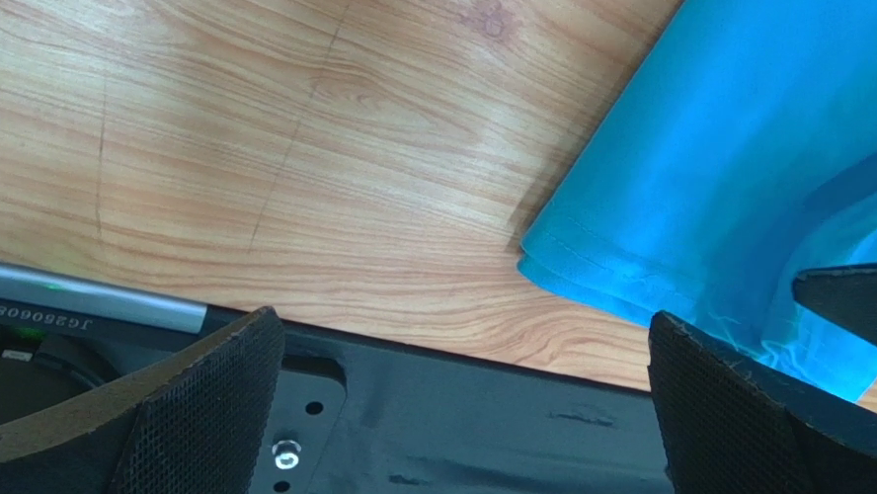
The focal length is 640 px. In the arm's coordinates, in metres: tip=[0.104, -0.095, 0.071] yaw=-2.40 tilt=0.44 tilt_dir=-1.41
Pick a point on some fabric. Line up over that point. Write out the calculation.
Fabric: at (845, 126)
Where the gripper would land: (410, 199)
Offset right in the picture ≈ 0.161 m
Offset up in the picture ≈ 0.013 m
Picture right, in the arm's axes = (cos(yaw), sin(yaw)) = (cos(-2.40), sin(-2.40)) = (-0.737, -0.675)
Picture up, in the arm's axes = (-sin(yaw), cos(yaw)) = (0.675, -0.737)
Move = offset right × picture right + offset up × picture up = 0.161 × (-0.737, -0.675) + 0.013 × (0.675, -0.737) = (-0.110, -0.118) m
Goal = tip + move = (0.104, -0.095) + (-0.110, -0.118) = (-0.006, -0.213) m
Length of the move = √((-0.110)² + (-0.118)²) = 0.161 m
Lined up already (within 0.02 m)? 0.161 ≥ 0.02, so no
